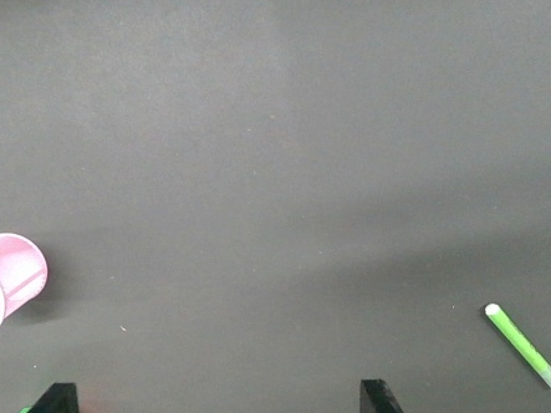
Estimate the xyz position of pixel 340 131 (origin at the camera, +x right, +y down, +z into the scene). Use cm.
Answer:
(6.5, -7.6, 49.9)

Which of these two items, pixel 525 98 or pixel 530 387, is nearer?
pixel 525 98

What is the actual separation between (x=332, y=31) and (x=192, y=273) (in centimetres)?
28.9

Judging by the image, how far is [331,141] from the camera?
0.501m

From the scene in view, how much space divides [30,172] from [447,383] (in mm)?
523

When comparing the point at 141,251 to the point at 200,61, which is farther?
the point at 141,251

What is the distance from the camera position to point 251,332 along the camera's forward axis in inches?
21.35

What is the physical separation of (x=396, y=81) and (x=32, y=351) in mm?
506

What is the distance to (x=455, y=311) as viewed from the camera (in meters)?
0.535

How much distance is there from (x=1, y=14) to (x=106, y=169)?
0.184 m

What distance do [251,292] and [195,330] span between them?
7.9 cm

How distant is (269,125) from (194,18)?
0.127m

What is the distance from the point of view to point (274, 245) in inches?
20.57

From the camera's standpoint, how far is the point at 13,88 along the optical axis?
49.2cm

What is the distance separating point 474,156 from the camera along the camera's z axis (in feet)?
1.649

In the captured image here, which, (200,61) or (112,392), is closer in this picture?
(200,61)

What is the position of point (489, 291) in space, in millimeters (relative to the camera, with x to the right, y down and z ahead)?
(232, 93, 530)

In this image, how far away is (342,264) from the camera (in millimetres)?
526

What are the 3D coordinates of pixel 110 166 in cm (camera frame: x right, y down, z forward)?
(-17.6, -4.3, 50.7)

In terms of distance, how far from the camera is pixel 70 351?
1.798ft

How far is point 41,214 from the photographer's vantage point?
517mm
